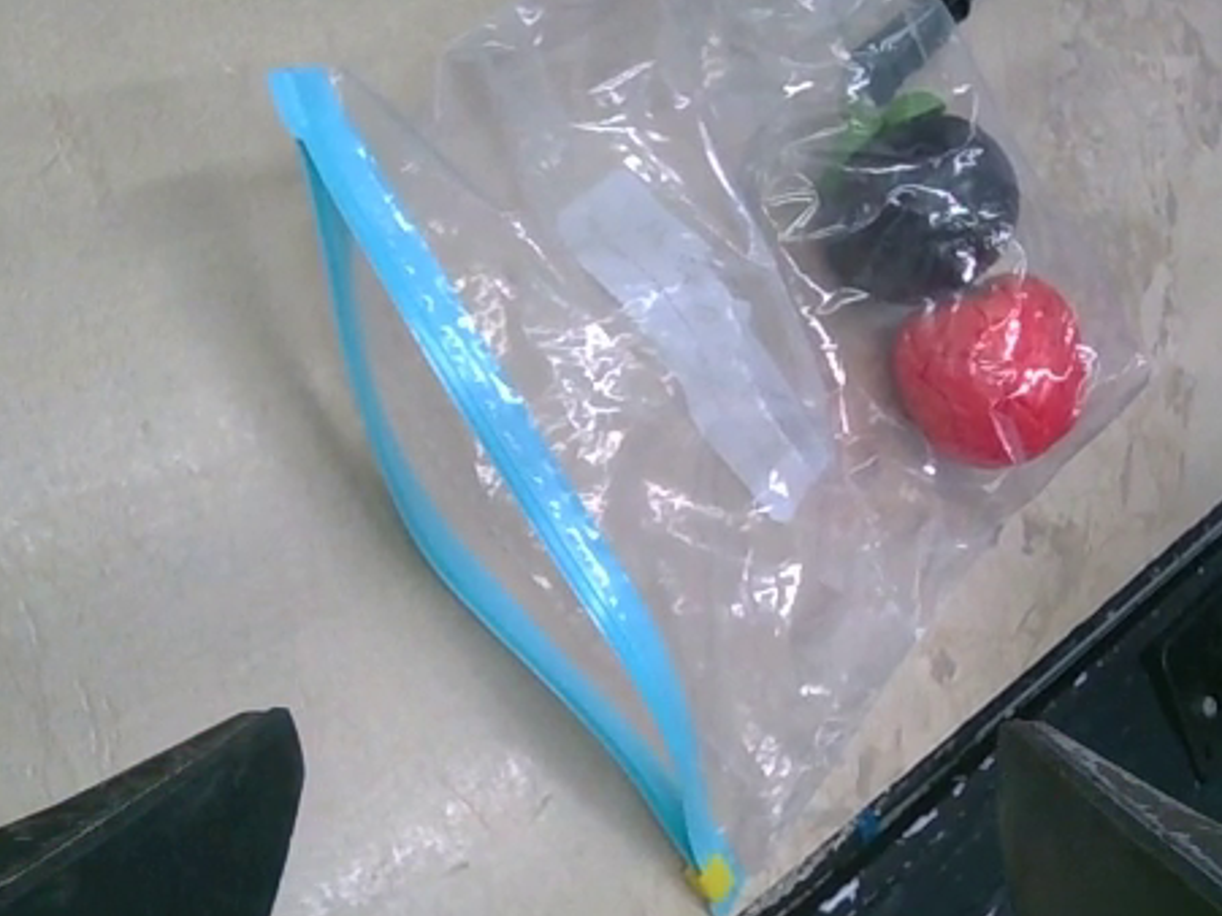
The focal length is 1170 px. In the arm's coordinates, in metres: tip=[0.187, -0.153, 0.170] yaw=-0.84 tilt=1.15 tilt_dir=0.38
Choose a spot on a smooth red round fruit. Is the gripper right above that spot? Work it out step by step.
Smooth red round fruit: at (993, 364)
Where the gripper would land: (249, 751)
Error right in the picture: about 0.219 m
Error up in the picture: about 0.131 m
Picture right, in the arm's axes = (cos(yaw), sin(yaw)) = (cos(-0.84), sin(-0.84)) = (0.667, -0.745)
Picture up, in the arm's axes = (-sin(yaw), cos(yaw)) = (0.745, 0.667)
Move = error right * picture right + error up * picture up = 0.219 * (0.667, -0.745) + 0.131 * (0.745, 0.667) = (0.244, -0.076) m
New position = tip + move = (0.187, -0.153) + (0.244, -0.076) = (0.431, -0.229) m
Distance to move = sqrt(0.244^2 + (-0.076)^2) = 0.256 m
Lined up (within 0.02 m)? 0.256 >= 0.02, so no
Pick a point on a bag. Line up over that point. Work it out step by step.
Bag: at (738, 329)
Where the gripper would land: (249, 751)
Error right in the picture: about 0.145 m
Error up in the picture: about 0.140 m
Picture right, in the arm's axes = (cos(yaw), sin(yaw)) = (cos(-0.84), sin(-0.84)) = (0.667, -0.745)
Picture up, in the arm's axes = (-sin(yaw), cos(yaw)) = (0.745, 0.667)
Move = error right * picture right + error up * picture up = 0.145 * (0.667, -0.745) + 0.140 * (0.745, 0.667) = (0.201, -0.015) m
New position = tip + move = (0.187, -0.153) + (0.201, -0.015) = (0.388, -0.168) m
Distance to move = sqrt(0.201^2 + (-0.015)^2) = 0.202 m
Lined up before moving (within 0.02 m)? 0.202 >= 0.02, so no
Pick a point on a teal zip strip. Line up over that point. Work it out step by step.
Teal zip strip: at (361, 220)
Where the gripper would land: (249, 751)
Error right in the picture: about -0.002 m
Error up in the picture: about 0.113 m
Picture right, in the arm's axes = (cos(yaw), sin(yaw)) = (cos(-0.84), sin(-0.84)) = (0.667, -0.745)
Picture up, in the arm's axes = (-sin(yaw), cos(yaw)) = (0.745, 0.667)
Move = error right * picture right + error up * picture up = -0.002 * (0.667, -0.745) + 0.113 * (0.745, 0.667) = (0.083, 0.077) m
New position = tip + move = (0.187, -0.153) + (0.083, 0.077) = (0.270, -0.076) m
Distance to move = sqrt(0.083^2 + 0.077^2) = 0.113 m
Lined up before moving (within 0.02 m)? 0.113 >= 0.02, so no
